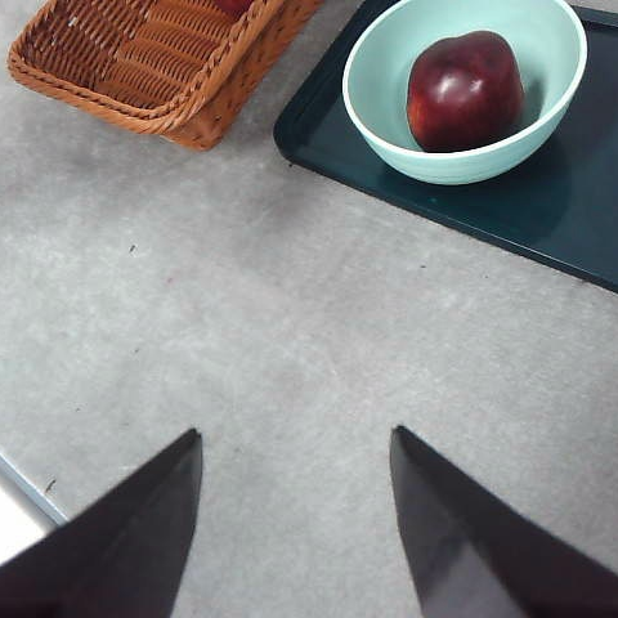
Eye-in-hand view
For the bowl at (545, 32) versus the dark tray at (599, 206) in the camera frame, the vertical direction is up.
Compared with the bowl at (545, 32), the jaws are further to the left in the image.
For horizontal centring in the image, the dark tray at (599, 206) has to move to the left.
